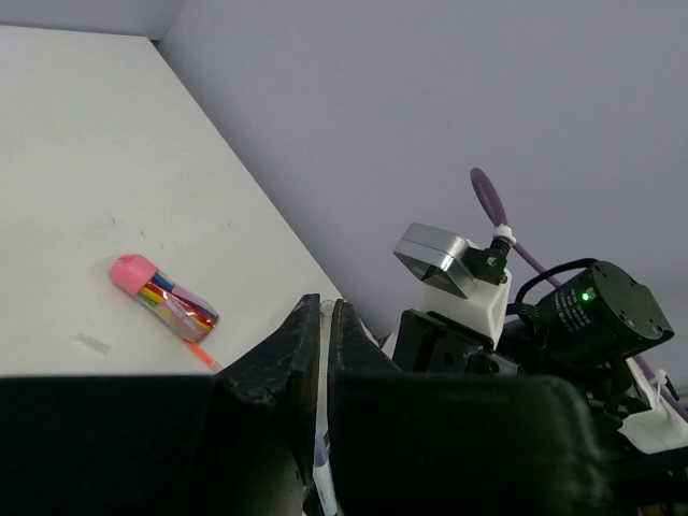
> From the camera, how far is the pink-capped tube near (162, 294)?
roughly 48.1 centimetres
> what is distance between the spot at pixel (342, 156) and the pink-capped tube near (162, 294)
roughly 39.2 centimetres
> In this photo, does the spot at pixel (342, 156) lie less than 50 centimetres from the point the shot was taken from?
no
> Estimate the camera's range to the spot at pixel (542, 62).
roughly 57.2 centimetres
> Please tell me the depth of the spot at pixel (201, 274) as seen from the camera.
roughly 57.8 centimetres
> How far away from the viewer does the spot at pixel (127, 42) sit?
roughly 69.6 centimetres
